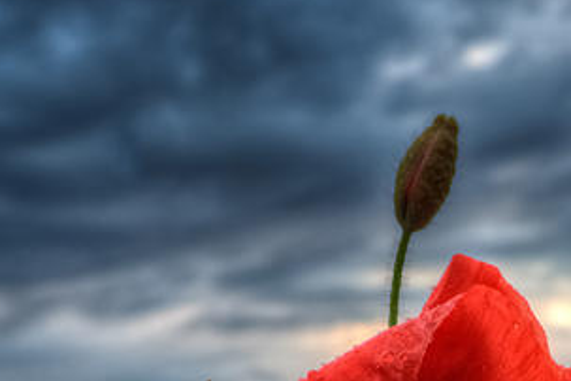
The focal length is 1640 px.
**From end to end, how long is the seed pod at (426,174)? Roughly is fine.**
2cm

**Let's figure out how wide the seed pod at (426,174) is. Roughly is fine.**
1cm

